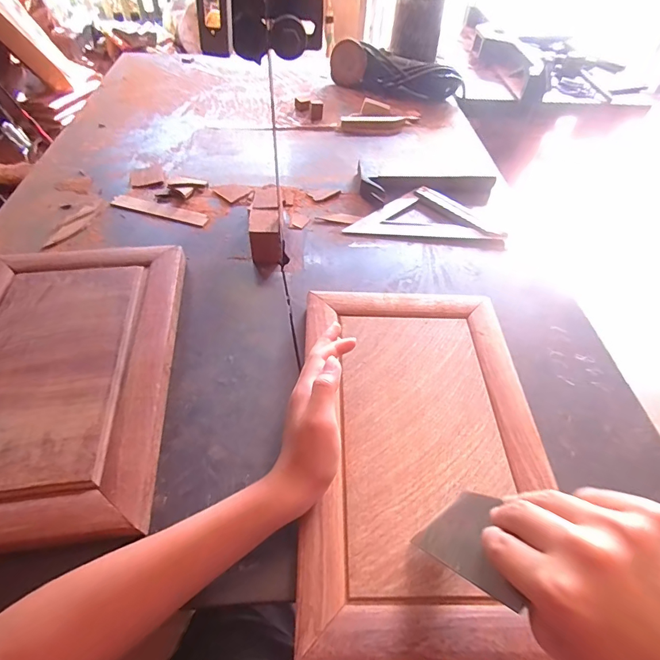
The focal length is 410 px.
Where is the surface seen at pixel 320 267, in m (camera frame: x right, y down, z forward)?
(-0.014, -0.091, 0.593)

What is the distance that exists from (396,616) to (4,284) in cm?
57.4

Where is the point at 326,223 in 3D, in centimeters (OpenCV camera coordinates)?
(-0.5, -17.4, 66.2)

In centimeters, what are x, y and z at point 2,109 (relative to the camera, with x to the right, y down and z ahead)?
(-128.9, -86.8, 159.6)

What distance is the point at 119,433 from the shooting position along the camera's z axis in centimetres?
39.1

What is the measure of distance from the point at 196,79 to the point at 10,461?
3.318 feet

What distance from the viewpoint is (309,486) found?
12.45 inches

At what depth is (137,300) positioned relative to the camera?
498mm

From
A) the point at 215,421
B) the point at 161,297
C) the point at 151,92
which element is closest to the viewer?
the point at 215,421

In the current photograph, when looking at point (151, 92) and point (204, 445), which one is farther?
point (151, 92)

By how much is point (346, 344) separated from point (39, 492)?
0.989 ft

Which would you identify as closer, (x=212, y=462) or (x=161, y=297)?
(x=212, y=462)

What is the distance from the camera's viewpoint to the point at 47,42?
1.813 meters

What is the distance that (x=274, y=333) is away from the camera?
1.685 ft

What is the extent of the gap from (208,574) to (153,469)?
12.2 cm

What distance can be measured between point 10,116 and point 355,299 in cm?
187.7

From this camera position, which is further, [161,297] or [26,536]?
[161,297]

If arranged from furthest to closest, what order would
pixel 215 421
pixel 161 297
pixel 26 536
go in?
pixel 161 297
pixel 215 421
pixel 26 536

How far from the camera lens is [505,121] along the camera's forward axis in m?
1.224

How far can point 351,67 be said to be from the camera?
101.4 cm

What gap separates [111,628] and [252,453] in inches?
6.84

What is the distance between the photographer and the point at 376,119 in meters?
0.914

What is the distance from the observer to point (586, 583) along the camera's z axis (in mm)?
174
